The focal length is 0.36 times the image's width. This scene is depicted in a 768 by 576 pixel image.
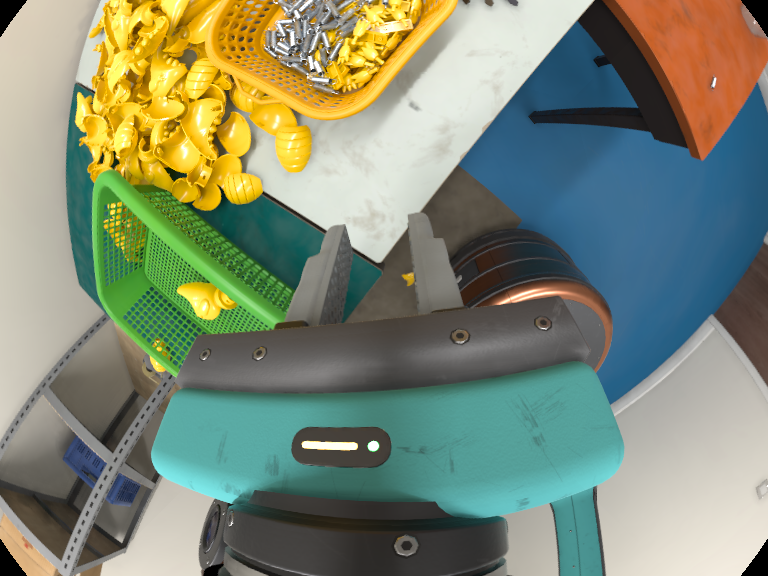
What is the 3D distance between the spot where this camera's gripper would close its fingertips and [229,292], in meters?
0.171

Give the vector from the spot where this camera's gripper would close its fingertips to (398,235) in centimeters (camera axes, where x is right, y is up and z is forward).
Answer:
(1.8, 2.7, 14.2)

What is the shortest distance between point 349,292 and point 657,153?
52.50 inches

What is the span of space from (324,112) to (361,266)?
0.178 metres

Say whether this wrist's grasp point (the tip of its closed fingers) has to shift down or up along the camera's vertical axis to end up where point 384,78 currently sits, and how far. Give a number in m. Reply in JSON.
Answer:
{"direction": "up", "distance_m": 0.122}

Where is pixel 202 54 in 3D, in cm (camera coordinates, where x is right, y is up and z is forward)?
(-20.7, 26.6, 18.4)

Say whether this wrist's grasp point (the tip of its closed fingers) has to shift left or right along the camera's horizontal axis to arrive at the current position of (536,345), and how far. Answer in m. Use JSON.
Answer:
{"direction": "right", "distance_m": 0.036}

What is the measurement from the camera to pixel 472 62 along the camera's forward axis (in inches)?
7.29

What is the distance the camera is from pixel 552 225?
91.2cm

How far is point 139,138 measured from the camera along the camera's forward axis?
20.3 cm

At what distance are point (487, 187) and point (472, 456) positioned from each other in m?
0.992

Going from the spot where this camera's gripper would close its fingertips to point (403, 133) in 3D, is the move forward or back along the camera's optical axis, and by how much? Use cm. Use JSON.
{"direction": "forward", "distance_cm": 8.4}

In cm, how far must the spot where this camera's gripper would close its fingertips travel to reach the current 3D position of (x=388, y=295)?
103.6

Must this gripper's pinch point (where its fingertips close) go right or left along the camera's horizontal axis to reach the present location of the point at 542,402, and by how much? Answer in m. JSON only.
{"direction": "right", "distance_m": 0.032}

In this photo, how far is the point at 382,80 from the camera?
0.161 metres

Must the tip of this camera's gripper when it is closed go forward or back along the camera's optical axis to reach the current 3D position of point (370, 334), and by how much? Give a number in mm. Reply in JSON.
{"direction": "back", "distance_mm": 85}

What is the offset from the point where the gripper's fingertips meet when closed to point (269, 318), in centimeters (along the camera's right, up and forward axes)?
(-10.5, -5.8, 9.5)

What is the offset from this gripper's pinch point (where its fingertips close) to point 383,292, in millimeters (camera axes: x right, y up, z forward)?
(0, -49, 1029)

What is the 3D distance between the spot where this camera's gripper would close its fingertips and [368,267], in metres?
0.168

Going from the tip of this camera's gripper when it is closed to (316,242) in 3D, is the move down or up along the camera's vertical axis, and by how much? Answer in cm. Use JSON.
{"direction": "up", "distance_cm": 2.3}
